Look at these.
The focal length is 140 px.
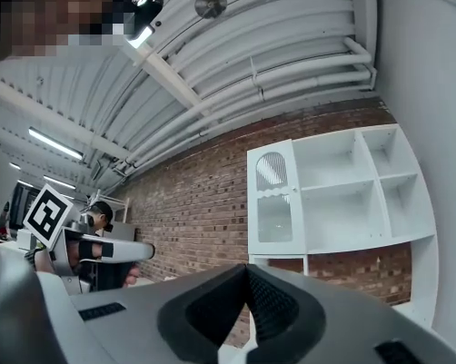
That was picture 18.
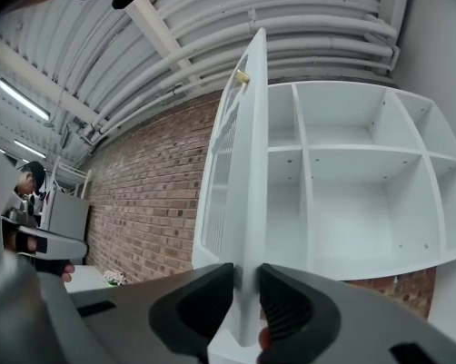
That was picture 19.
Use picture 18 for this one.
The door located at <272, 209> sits 670 mm from the camera.
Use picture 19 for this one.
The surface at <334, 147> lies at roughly 288 mm from the camera.
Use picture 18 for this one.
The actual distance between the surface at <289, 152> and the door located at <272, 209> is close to 338 mm.
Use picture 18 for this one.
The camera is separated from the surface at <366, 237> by 504 mm.
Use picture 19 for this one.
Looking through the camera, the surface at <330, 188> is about 450 mm away.
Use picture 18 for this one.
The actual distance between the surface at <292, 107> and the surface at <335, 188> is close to 1003 mm.
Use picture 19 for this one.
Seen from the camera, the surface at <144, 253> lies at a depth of 810 mm.
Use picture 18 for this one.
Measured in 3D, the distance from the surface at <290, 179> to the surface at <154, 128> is 2186 mm.
